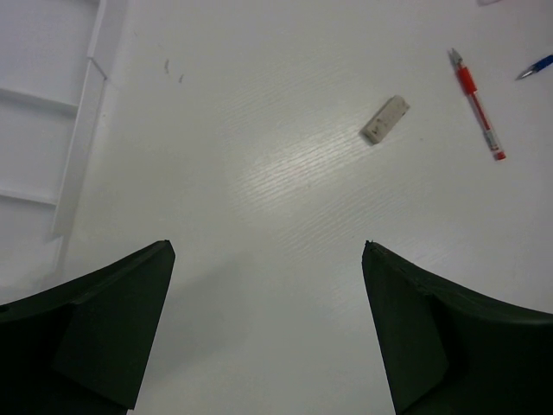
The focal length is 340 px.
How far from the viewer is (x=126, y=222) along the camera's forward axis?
1.000 feet

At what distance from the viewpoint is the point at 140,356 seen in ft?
0.383

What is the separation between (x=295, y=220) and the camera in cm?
33.7

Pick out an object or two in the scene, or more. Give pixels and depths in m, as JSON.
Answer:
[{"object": "white divided tray", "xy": [73, 147], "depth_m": 0.266}, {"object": "red pen", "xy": [478, 104], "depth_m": 0.381}, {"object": "beige eraser", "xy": [385, 120], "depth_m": 0.350}]

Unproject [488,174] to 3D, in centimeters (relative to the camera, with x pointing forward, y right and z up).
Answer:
(38.6, 24.0, 3.9)

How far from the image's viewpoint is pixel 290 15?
0.341 m

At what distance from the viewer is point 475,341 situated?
6.4 cm

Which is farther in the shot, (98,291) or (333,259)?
(333,259)

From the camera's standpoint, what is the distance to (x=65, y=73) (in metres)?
0.293

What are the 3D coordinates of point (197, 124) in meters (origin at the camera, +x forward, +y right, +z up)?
(0.320, -0.078, 0.079)

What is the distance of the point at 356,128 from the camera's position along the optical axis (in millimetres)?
353

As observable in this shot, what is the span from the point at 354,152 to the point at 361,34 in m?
0.127

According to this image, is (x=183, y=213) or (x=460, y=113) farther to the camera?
(x=460, y=113)

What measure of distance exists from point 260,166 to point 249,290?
0.120m

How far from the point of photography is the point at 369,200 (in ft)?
1.163

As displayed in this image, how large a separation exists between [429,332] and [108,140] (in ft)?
1.002

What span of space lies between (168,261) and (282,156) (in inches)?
8.29

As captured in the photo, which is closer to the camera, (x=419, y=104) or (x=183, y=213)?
(x=183, y=213)
